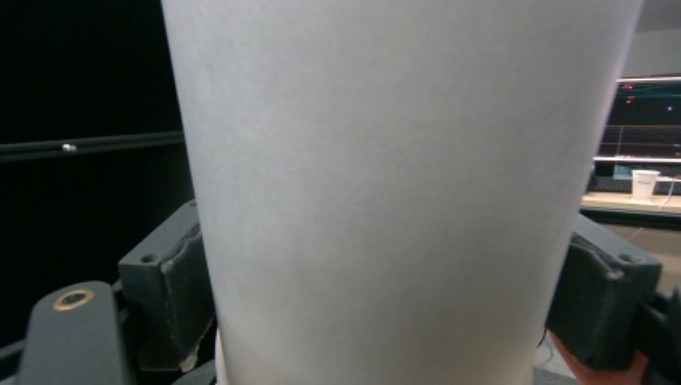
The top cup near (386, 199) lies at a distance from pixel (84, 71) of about 44.2 inches.
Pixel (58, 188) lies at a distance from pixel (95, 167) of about 4.0 inches.
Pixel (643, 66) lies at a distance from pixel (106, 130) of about 123.3 inches.
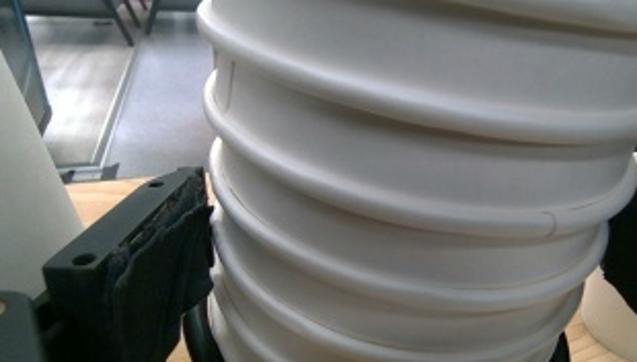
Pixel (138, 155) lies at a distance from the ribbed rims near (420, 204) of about 73.4 inches.
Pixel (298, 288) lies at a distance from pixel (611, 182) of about 1.9 inches.
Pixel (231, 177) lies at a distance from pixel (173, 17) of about 158.5 inches.
